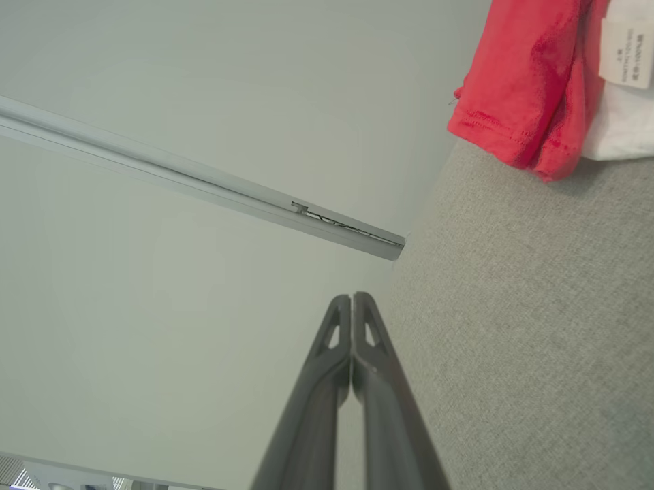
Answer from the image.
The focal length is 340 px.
The depth of the spot at pixel (x=229, y=417) is 93.4 cm.
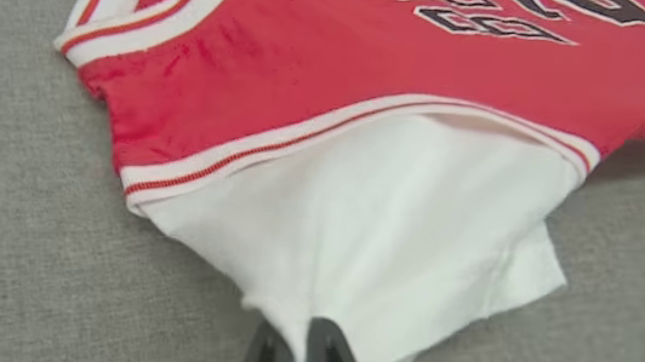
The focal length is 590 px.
The depth of the spot at pixel (x=203, y=191) is 18.4 cm.
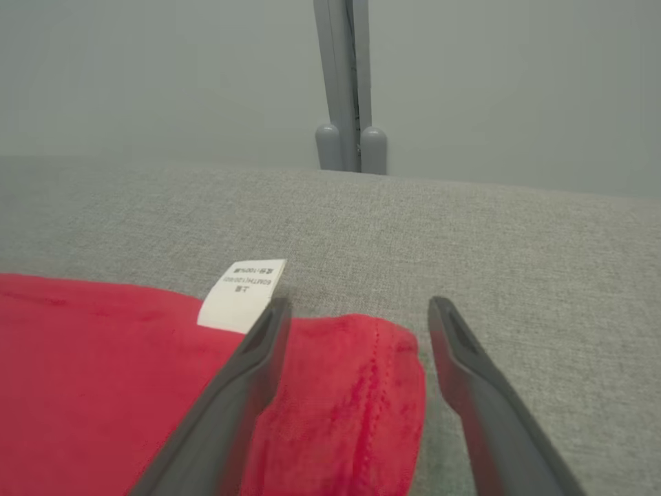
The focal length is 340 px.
The depth of the spot at pixel (x=553, y=114) is 41.5 cm.
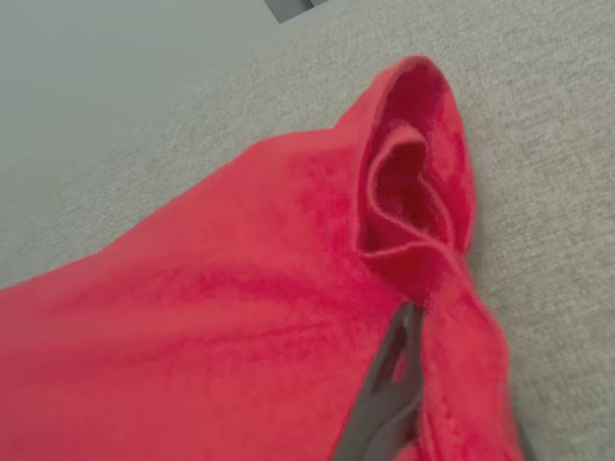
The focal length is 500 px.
The depth of the spot at pixel (x=557, y=200) is 10.4 cm.
